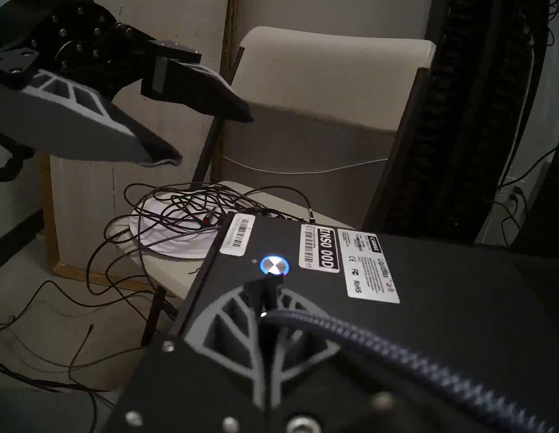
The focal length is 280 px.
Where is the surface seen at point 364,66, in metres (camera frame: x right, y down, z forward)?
(0.189, -0.329, 0.588)

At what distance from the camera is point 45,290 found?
88.0 centimetres

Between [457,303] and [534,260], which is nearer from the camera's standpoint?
[457,303]

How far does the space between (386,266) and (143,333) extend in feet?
2.715

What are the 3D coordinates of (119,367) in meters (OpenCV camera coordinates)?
(-0.460, 0.438, 0.716)

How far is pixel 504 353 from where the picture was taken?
5.00 inches

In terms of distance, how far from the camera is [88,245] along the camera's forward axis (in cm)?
95.4

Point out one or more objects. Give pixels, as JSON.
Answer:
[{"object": "cable", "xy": [415, 357]}]

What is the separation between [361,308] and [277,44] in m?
0.715

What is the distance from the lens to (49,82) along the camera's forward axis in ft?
0.290

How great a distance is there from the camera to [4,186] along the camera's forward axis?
90.8 centimetres

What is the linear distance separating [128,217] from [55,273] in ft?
2.406

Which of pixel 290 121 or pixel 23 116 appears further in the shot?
pixel 290 121

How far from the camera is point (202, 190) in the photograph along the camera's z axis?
698mm

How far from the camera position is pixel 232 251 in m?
0.176

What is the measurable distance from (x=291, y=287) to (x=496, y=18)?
0.951 metres

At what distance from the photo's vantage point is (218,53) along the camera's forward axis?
2.437 ft
